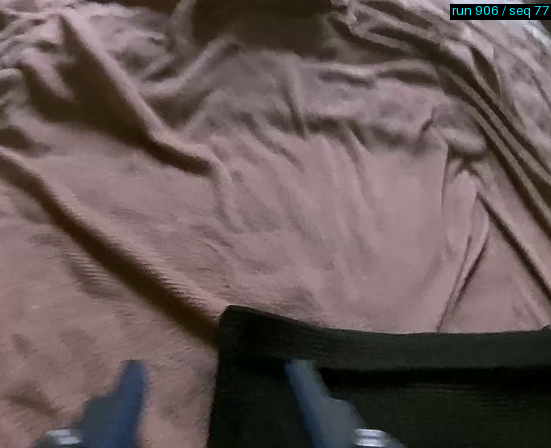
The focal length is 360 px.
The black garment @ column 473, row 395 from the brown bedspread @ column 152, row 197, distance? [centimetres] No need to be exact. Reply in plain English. Roughly 20 centimetres.
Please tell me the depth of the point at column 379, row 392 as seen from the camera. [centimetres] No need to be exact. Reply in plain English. 14 centimetres or so.
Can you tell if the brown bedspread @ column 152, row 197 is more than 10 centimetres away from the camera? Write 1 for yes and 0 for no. 1
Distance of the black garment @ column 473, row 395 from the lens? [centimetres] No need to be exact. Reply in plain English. Somewhere near 14 centimetres.
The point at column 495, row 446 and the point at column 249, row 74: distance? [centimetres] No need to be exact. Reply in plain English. The distance is about 28 centimetres.
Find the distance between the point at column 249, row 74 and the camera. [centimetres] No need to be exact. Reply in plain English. The camera is 26 centimetres from the point at column 249, row 74.
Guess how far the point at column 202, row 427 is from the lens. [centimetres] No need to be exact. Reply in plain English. The camera is 12 centimetres from the point at column 202, row 427.
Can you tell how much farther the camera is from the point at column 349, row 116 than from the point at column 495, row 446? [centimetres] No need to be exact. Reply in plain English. About 13 centimetres.
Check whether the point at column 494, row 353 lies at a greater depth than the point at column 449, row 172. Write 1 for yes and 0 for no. 0
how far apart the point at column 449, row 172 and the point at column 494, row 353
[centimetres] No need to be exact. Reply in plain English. Best guess: 14 centimetres.
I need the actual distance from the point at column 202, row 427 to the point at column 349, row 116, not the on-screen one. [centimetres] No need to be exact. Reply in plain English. It comes to 22 centimetres.
